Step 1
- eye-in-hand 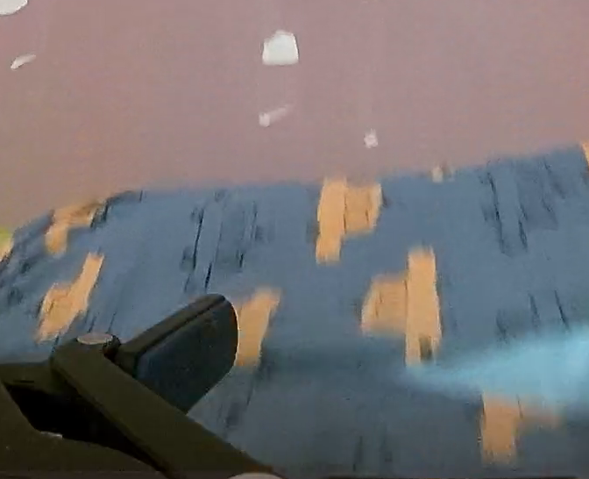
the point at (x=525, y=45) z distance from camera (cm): 46.9
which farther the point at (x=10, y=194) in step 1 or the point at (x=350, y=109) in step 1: point at (x=10, y=194) in step 1
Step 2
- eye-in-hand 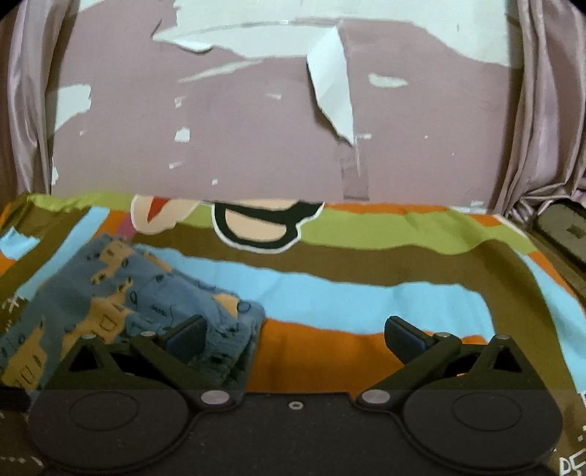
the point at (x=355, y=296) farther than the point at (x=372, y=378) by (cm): 7.6
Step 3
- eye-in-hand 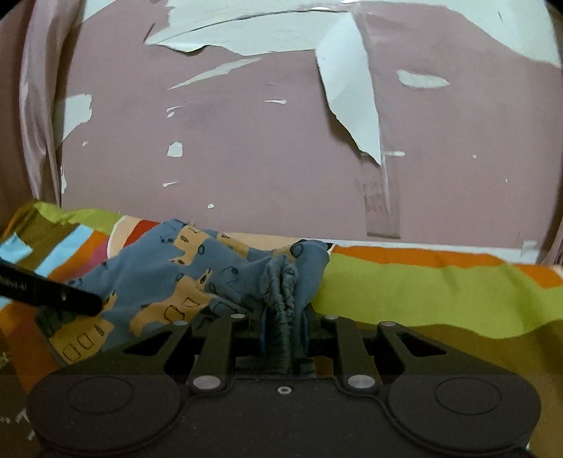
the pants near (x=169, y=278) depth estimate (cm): 19.7
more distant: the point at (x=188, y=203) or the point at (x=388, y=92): point at (x=188, y=203)
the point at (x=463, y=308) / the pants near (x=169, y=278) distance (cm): 24.3
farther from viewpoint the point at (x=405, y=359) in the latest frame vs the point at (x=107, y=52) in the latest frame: point at (x=107, y=52) in the latest frame
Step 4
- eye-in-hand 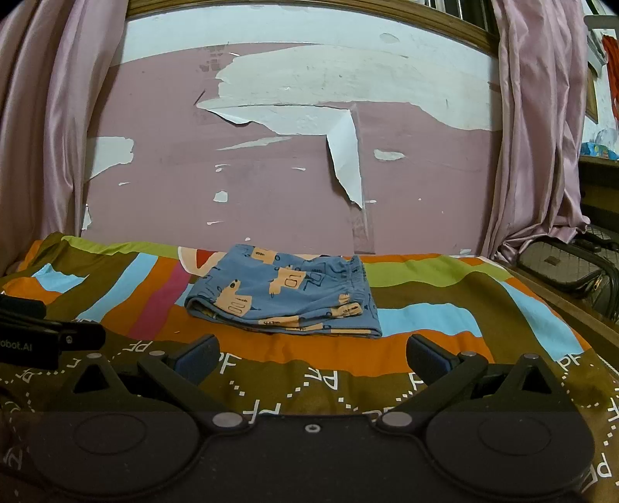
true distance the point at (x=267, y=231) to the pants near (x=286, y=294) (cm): 24.7
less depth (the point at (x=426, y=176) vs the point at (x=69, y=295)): point at (x=69, y=295)
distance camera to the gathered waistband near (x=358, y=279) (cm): 37.3
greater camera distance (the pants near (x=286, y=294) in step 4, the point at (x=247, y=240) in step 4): point at (x=247, y=240) in step 4
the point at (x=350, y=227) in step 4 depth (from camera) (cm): 59.0
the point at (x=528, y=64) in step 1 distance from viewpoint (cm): 47.7
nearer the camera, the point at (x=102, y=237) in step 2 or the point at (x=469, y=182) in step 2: point at (x=102, y=237) in step 2
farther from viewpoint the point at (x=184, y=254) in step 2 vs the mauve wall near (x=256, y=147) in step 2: mauve wall near (x=256, y=147) in step 2
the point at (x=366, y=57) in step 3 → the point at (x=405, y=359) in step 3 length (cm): 31.7
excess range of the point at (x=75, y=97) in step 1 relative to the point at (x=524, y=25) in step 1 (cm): 8.2
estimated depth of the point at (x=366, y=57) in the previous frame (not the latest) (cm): 24.4
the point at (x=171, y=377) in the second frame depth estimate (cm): 6.4
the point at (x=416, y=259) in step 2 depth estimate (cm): 28.6
